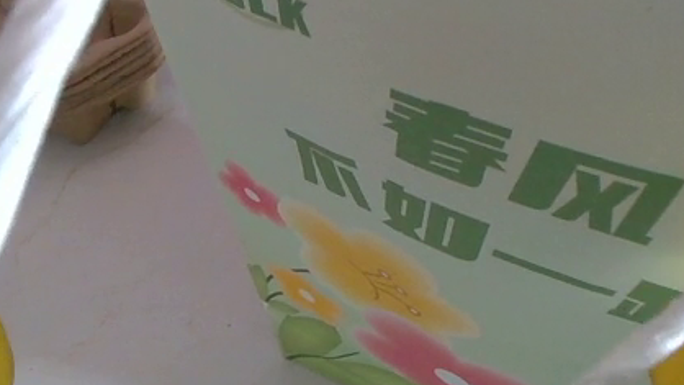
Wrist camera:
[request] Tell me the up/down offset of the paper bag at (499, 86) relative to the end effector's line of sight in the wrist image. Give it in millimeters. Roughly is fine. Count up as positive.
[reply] +32
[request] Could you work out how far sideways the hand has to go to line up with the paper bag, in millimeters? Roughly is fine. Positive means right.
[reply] +26
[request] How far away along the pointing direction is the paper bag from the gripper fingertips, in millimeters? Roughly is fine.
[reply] 20
